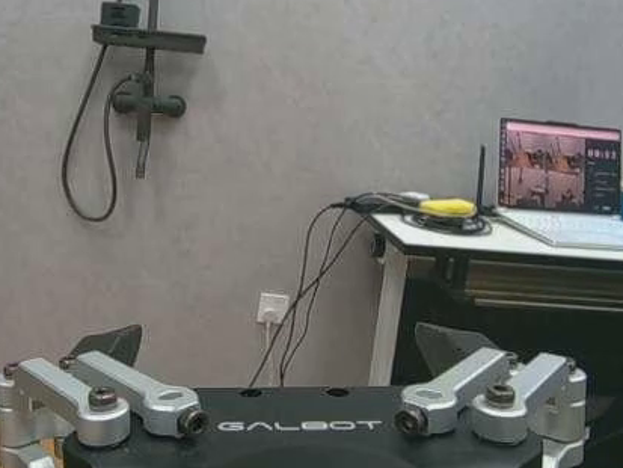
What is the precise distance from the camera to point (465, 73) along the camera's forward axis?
65.37 inches

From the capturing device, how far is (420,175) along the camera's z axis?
171.2 cm

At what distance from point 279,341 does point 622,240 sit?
91.4cm

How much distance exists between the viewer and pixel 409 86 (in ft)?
5.397

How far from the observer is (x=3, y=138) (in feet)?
4.924

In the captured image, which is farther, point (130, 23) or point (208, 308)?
point (208, 308)

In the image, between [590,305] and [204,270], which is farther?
[204,270]

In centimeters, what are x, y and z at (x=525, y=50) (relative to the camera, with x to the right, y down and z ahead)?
(58.6, -50.7, 167.1)

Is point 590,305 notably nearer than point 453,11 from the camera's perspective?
Yes

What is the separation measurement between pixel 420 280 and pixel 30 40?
1181mm

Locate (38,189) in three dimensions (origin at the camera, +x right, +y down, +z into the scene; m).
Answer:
(-0.743, -0.120, 1.548)

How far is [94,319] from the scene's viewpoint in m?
1.662

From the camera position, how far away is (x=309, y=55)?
1.581 metres

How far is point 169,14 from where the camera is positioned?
58.91 inches

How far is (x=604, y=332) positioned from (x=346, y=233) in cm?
73.6

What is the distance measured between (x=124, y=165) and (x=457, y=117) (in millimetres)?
931

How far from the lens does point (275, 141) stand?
1.622 metres

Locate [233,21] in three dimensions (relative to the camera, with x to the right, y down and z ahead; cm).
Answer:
(-20.7, -56.0, 152.7)

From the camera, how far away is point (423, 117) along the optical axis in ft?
5.485

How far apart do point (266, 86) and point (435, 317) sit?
748 mm

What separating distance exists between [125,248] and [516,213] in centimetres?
102.9
